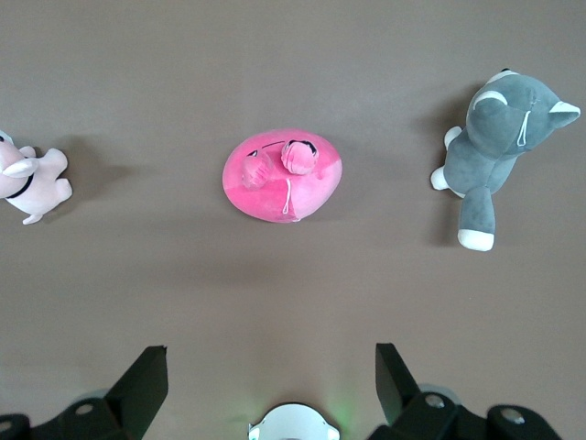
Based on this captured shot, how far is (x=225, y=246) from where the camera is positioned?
67.6 centimetres

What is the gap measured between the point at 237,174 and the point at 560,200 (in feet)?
1.91

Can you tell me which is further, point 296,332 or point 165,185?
point 296,332

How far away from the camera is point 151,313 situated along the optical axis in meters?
0.71

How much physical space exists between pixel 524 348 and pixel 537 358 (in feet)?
0.12

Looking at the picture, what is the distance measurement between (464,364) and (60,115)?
35.77 inches

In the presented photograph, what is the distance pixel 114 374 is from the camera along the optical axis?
73.4cm

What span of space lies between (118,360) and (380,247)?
581mm

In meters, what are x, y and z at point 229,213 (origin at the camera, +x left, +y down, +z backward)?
(0.123, -0.016, -0.664)

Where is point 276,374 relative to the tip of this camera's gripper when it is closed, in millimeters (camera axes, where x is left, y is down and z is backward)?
(28, 254, -561)

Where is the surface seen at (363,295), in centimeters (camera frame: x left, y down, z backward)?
(-13.4, 14.4, -68.8)

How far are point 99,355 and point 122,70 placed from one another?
56.3 centimetres

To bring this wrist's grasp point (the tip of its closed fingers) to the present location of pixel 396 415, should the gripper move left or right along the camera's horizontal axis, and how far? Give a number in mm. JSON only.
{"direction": "right", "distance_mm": 45}

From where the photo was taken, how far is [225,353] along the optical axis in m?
0.72

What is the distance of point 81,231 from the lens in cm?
67.7

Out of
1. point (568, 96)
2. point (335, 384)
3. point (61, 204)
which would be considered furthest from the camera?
point (335, 384)

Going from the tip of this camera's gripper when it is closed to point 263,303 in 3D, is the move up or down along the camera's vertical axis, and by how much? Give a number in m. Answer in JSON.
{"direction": "down", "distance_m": 0.102}

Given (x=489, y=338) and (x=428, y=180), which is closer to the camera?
(x=428, y=180)

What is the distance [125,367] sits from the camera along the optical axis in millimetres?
730

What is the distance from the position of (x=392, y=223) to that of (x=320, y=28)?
0.36 m

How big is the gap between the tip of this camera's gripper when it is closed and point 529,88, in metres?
0.51

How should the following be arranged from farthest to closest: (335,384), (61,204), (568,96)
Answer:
(335,384)
(61,204)
(568,96)

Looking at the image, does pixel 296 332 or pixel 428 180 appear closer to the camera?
pixel 428 180

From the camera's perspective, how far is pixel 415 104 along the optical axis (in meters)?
0.62

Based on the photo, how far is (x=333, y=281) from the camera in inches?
26.93

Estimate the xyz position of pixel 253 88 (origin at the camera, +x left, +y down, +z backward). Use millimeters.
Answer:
(73, -233, -620)

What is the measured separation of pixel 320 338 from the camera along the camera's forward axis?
2.321ft
